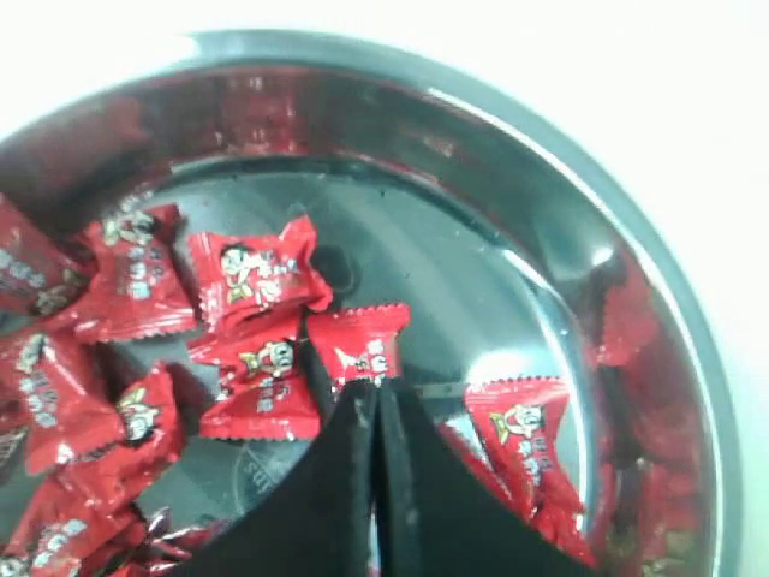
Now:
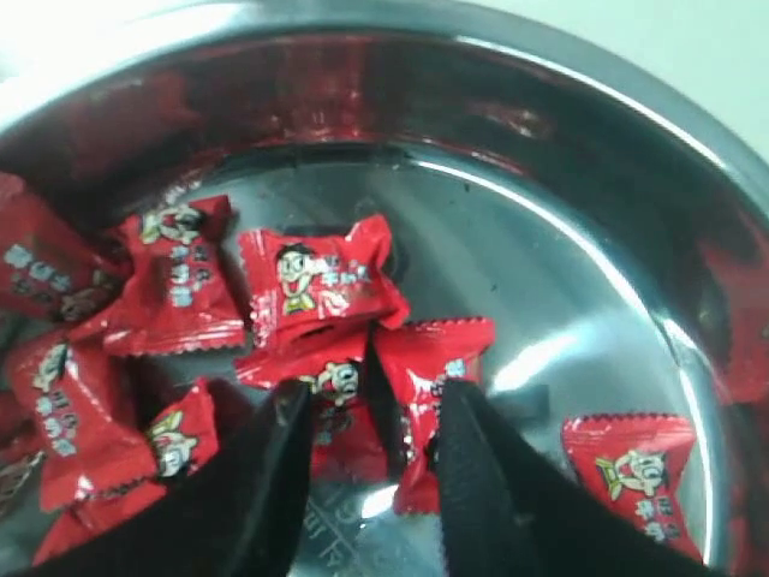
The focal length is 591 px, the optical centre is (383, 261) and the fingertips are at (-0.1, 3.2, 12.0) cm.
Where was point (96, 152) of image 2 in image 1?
[61, 167]
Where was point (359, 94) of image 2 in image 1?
[293, 115]
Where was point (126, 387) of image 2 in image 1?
[97, 367]
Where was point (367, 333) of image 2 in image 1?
[299, 316]
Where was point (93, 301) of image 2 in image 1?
[64, 296]
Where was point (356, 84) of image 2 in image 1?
[290, 107]
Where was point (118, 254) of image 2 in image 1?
[84, 255]
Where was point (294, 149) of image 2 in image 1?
[236, 161]
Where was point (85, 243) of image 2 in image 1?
[56, 246]
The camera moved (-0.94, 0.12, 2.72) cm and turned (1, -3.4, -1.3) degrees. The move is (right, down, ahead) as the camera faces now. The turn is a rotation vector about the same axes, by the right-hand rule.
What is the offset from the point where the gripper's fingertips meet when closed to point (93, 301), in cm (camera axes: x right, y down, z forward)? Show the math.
Same point in image 1: (64, 296)
Lens distortion: small, but there's too little parallax to triangulate reliably
Estimated depth ≈ 13.1 cm
Right of the camera = (x - centre x) · depth / focal length = (93 - 383) · 13.1 / 591 = -6.4 cm
Down from the camera = (y - centre y) · depth / focal length = (301 - 261) · 13.1 / 591 = 0.9 cm
Offset = (right, down, depth) - fingertips = (-6.4, 0.9, 13.1) - (-0.1, 3.2, 12.0) = (-6.3, -2.3, 1.1) cm
If I closed now, would that point be between the fingertips? no
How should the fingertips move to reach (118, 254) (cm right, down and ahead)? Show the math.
Same point in image 1: (84, 255)
Lens distortion: small
With the camera's turn undone = (84, 255) rotated by (-1, 3.4, 1.3) degrees = (127, 259)
Shift in x = 127 - 118 = 9 px, too small to triangulate
Estimated depth ≈ 13.3 cm
Right of the camera = (x - centre x) · depth / focal length = (118 - 383) · 13.3 / 591 = -6.0 cm
Down from the camera = (y - centre y) · depth / focal length = (254 - 261) · 13.3 / 591 = -0.2 cm
Offset = (right, down, depth) - fingertips = (-6.0, -0.2, 13.3) - (-0.1, 3.2, 12.0) = (-5.9, -3.4, 1.3) cm
If I closed now, would that point be between the fingertips? no
